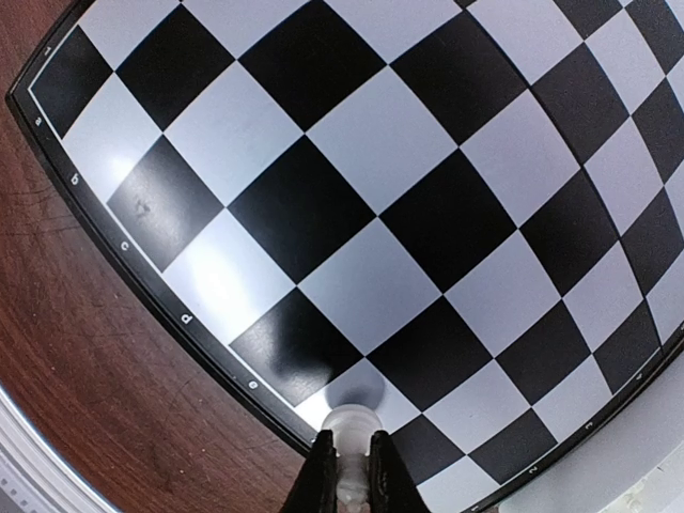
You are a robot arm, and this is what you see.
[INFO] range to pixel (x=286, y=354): 4 inches
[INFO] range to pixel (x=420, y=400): 5 inches
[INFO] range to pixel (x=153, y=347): 5 inches
